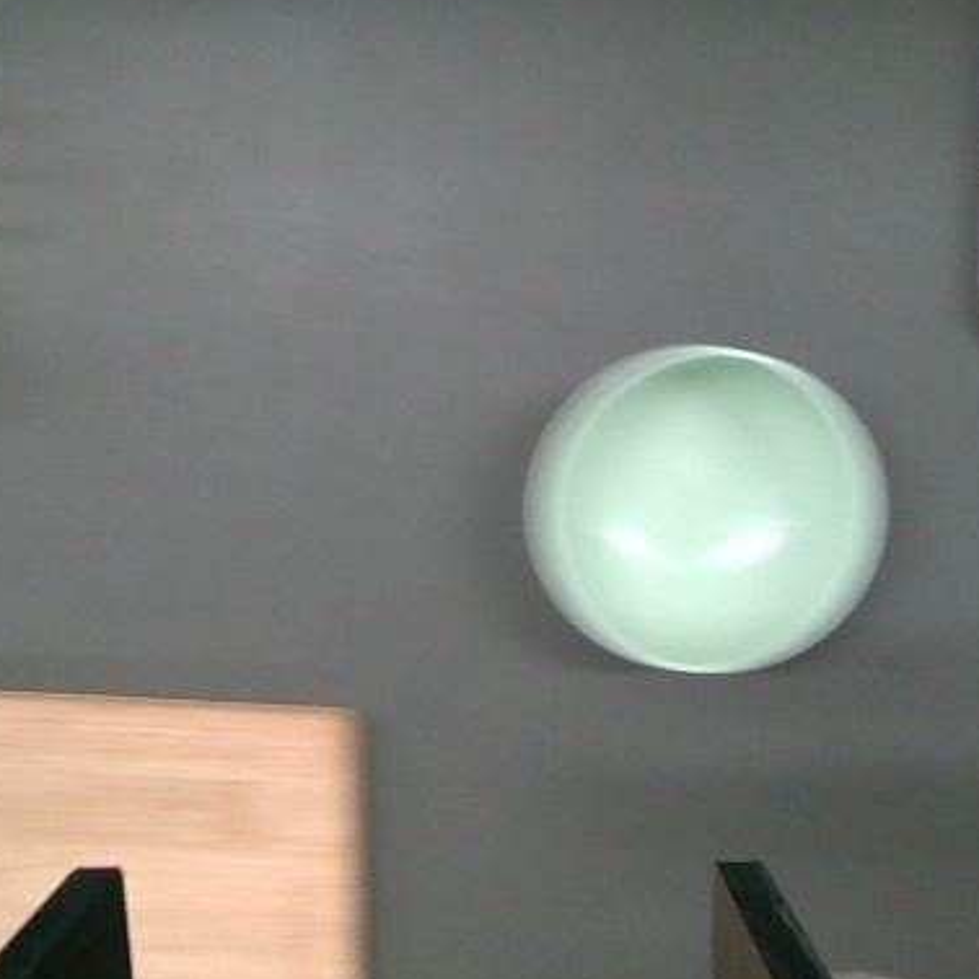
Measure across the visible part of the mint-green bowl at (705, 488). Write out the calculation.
Real size ~ 13.6 cm
Opposite edges: (707, 345), (707, 672)
Apparent size = 672 - 345 = 327 px
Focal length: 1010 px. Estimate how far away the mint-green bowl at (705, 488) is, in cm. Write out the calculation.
Depth = focal length * real size / apparent size = 1010 * 13.6 / 327 = 42.0 cm
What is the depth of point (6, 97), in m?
0.48
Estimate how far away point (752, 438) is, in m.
0.44
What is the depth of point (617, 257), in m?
0.46
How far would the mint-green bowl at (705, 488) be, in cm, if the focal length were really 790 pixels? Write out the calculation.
Depth = focal length * real size / apparent size = 790 * 13.6 / 327 = 32.9 cm
